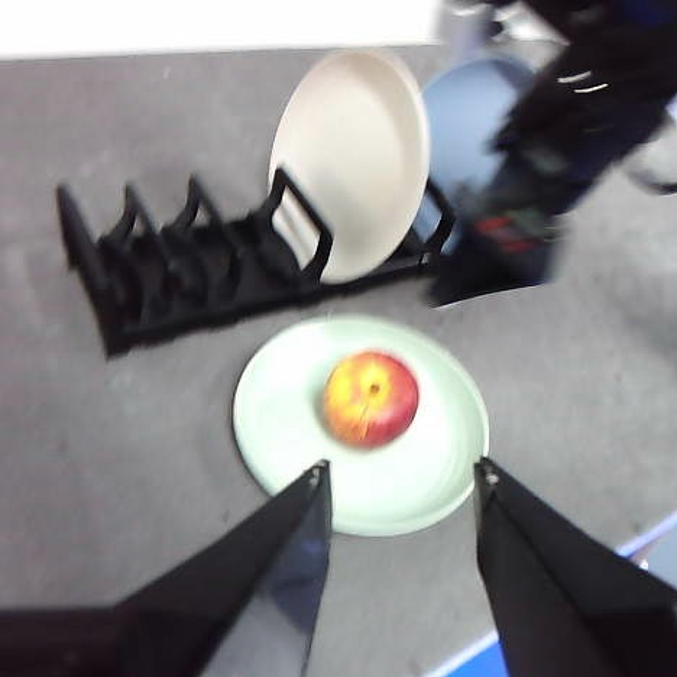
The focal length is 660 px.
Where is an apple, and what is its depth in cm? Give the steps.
Position in the image: (372, 398)
Edge pixels: (371, 352), (371, 449)
Span in pixels = 449 − 352 = 97 px
Actual span ≈ 7.2 cm
Distance = focal length × actual span / span in pixels = 660 × 7.2 / 97 = 49.0 cm
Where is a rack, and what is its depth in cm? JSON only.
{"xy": [148, 275], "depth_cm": 55.7}
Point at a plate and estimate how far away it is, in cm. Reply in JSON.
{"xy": [278, 447], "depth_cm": 49.8}
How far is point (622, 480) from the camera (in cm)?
55.9
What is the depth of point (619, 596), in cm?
8.0
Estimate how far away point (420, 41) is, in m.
1.046
